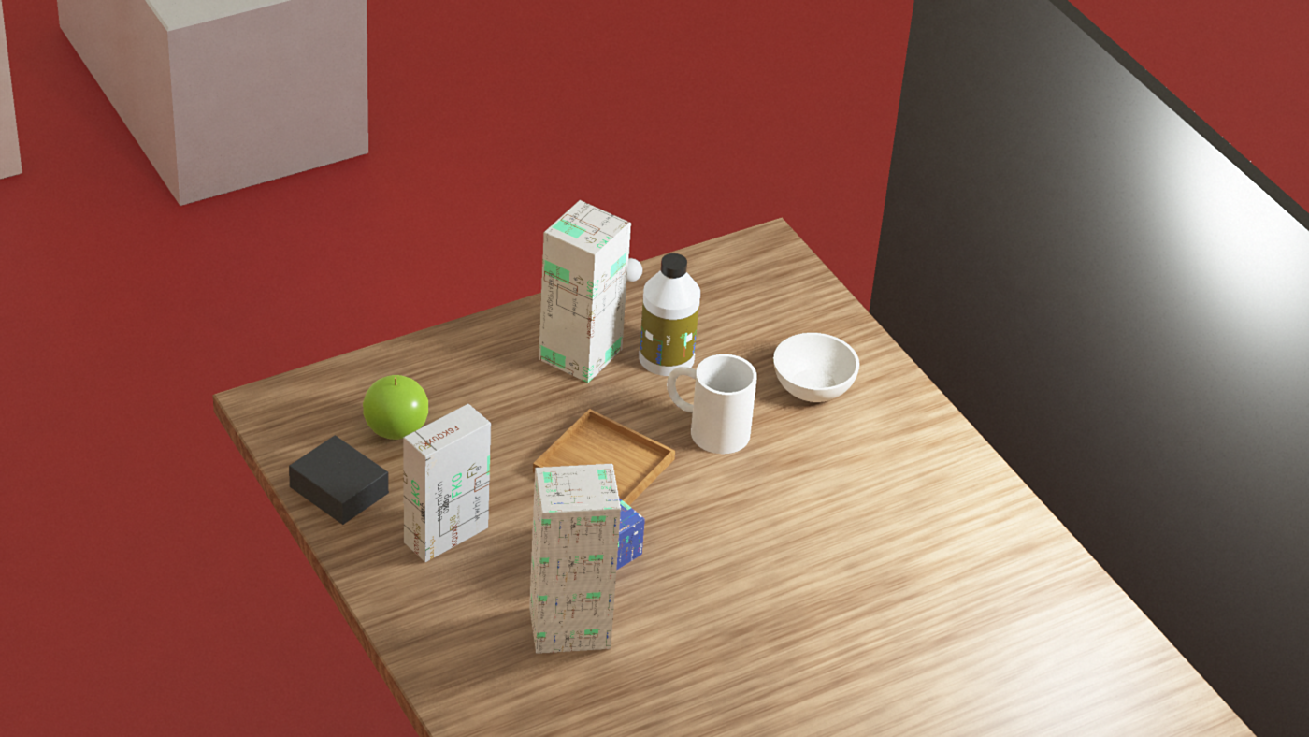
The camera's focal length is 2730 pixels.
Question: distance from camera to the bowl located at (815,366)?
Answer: 3.21 meters

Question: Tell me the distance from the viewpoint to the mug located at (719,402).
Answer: 3.05 meters

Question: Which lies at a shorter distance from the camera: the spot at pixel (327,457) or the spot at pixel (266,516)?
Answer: the spot at pixel (327,457)

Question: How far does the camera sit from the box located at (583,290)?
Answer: 3.09 meters

